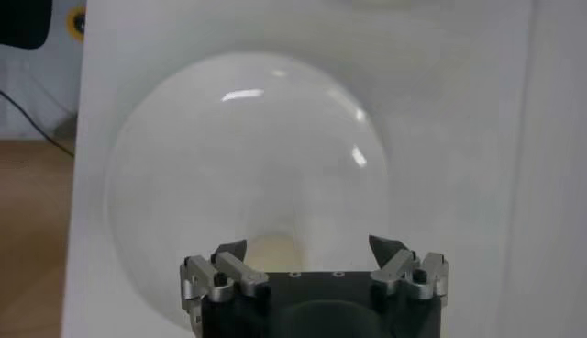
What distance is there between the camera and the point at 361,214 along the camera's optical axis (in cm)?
37.8

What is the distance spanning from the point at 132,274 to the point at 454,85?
18.38 inches

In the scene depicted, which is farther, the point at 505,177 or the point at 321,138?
the point at 505,177

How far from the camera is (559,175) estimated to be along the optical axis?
19.13 inches

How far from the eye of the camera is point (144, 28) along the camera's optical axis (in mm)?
312

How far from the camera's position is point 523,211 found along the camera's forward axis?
46.5 cm

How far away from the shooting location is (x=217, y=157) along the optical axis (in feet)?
1.094

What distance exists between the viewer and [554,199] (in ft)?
1.593

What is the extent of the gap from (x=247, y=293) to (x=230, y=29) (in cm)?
29.4

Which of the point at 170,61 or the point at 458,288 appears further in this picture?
the point at 458,288

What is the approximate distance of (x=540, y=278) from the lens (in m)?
0.486

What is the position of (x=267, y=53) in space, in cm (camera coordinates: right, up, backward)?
(-3.3, 14.0, -34.9)

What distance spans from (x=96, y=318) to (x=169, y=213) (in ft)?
0.429

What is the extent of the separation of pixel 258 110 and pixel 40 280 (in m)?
1.036

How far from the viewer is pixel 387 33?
0.392 m

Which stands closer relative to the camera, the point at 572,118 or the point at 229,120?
the point at 229,120

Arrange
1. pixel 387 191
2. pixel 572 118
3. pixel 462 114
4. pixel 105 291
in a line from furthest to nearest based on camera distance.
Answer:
pixel 572 118
pixel 462 114
pixel 387 191
pixel 105 291

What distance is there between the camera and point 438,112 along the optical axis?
0.419 metres

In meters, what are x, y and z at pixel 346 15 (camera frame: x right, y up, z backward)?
(0.063, 0.198, -0.375)

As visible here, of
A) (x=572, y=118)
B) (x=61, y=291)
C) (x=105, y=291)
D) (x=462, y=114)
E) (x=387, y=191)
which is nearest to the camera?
(x=105, y=291)

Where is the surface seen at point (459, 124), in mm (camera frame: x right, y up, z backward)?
(233, 72, -430)

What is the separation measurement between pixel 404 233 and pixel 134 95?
371 millimetres

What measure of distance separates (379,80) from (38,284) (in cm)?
115.2
